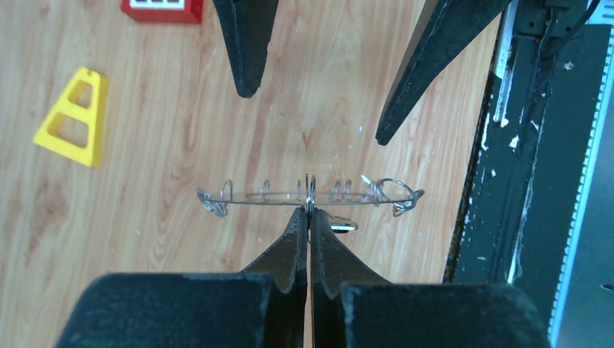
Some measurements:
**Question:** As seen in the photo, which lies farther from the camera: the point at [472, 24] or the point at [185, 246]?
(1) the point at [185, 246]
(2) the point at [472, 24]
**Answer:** (1) the point at [185, 246]

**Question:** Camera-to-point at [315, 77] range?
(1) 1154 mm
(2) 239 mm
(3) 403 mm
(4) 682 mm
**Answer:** (3) 403 mm

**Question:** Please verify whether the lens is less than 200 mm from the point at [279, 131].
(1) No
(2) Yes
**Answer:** (1) No

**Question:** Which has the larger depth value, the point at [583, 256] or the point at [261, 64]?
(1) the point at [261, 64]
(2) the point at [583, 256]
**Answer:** (2) the point at [583, 256]

